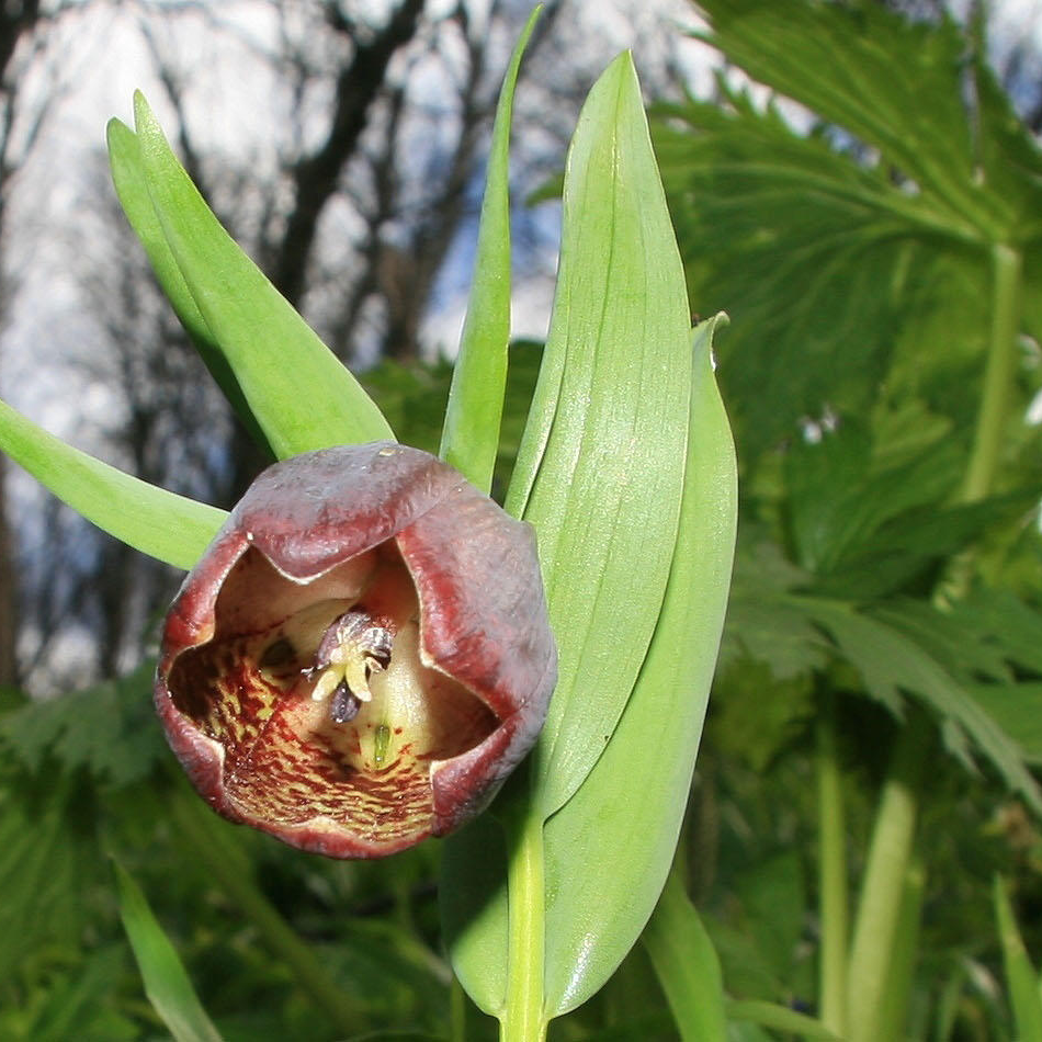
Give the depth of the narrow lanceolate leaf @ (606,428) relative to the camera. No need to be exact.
18cm.
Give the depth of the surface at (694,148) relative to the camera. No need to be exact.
36cm.
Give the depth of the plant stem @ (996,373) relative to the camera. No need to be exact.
33cm.
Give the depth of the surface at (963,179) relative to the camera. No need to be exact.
34cm.
